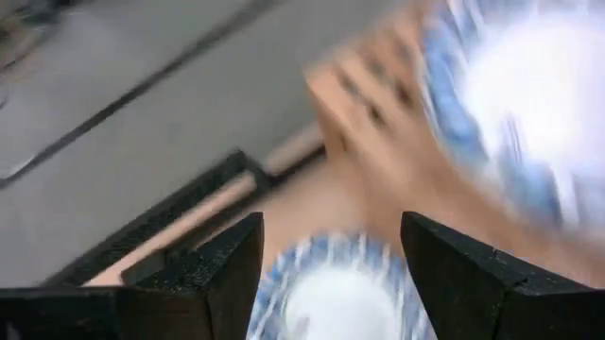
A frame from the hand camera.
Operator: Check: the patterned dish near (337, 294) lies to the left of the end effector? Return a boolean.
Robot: False
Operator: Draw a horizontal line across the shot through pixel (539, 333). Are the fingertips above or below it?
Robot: Above
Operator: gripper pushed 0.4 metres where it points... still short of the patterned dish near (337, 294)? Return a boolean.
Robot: False
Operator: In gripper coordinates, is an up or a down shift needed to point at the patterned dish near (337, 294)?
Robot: Down
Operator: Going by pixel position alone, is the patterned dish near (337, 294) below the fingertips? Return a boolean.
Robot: True
